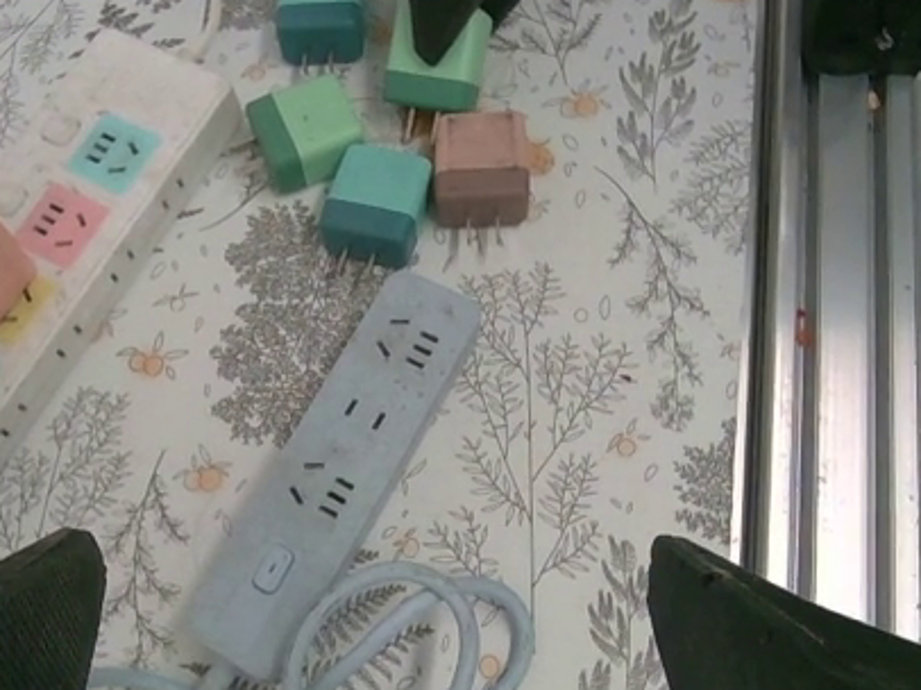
Q1. Check the distance from my fingertips to the table cover at <620, 484>. (Unit: inches)
If something is missing from the image, reply "NOT_FOUND".
A1. 9.5 inches

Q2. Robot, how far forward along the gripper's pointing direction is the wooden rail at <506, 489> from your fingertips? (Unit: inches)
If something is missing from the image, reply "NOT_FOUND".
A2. NOT_FOUND

Q3. Would you say the grey power strip at <339, 461> is less than 20 inches from the gripper's fingertips? If something is missing from the image, reply "NOT_FOUND".
A3. Yep

